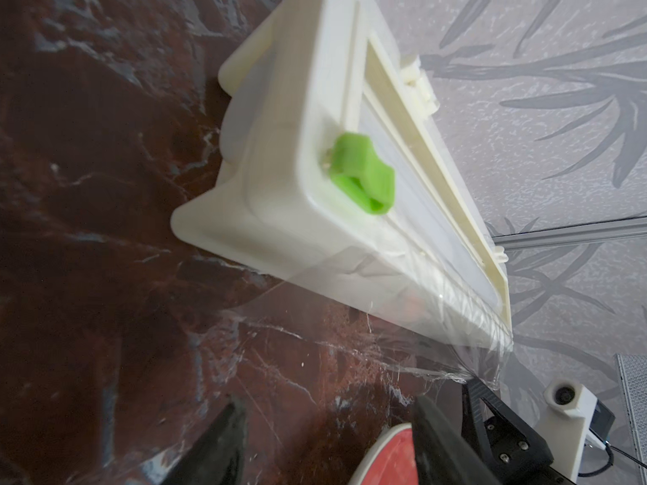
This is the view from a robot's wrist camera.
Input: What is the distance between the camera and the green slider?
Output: About 2.6 inches
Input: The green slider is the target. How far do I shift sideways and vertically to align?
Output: 0.3 inches to the right; 2.9 inches up
